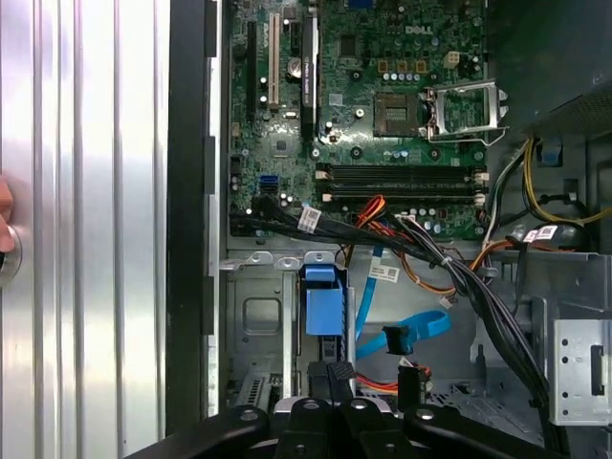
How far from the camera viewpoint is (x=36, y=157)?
374mm

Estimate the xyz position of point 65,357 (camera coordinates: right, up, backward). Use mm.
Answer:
(-236, -123, -373)

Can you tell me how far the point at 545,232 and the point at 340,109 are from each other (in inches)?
8.05

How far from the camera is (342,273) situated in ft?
0.760

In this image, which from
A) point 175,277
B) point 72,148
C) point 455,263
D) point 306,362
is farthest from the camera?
point 72,148

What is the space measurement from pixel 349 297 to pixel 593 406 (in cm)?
15.2

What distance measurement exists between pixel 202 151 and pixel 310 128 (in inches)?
4.96

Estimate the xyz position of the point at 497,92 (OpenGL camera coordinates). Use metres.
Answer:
(0.175, 0.128, -0.340)

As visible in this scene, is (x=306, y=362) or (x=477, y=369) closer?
(x=306, y=362)

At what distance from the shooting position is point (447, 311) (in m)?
0.377

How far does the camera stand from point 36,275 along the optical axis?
37.4 centimetres

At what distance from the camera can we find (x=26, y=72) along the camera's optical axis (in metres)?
0.376

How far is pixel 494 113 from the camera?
1.114ft

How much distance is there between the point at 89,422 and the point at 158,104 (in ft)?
1.061

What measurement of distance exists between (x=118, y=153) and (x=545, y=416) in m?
0.415

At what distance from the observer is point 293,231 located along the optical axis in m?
0.298

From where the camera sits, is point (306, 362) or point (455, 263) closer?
point (306, 362)

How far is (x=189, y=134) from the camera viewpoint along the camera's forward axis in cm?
20.2

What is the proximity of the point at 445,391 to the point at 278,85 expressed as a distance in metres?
0.332

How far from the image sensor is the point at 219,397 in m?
0.209

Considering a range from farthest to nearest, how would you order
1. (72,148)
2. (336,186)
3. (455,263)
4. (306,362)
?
(72,148)
(336,186)
(455,263)
(306,362)

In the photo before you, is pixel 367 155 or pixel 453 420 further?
pixel 367 155

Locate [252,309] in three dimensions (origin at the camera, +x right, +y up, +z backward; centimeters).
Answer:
(-5.0, -7.4, -37.1)
